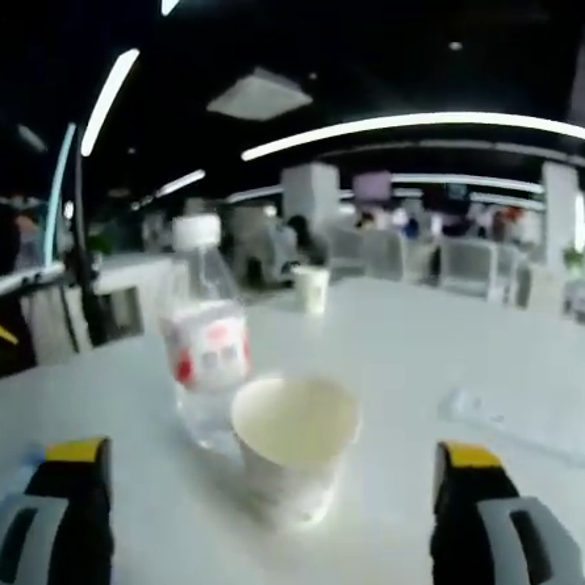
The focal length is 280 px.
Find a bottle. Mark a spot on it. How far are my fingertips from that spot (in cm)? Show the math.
Where the fingertips would meet: at (292, 436), depth ≈ 12.8 cm
Bottle: at (201, 312), depth ≈ 17.1 cm
Forward = object depth − fingertip depth = 17.1 − 12.8 = 4.3 cm
Right of the fingertips ≈ -5.3 cm
Down from the fingertips ≈ -6.2 cm
Straight-line distance = √(forward² + right² + down²) = √(4.3² + (-5.3)² + (-6.2)²) = 9.2 cm
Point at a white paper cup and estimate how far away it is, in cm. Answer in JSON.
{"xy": [310, 279], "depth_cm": 51.4}
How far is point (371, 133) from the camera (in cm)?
395.7
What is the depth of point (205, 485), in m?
0.173
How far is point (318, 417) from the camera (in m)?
0.145
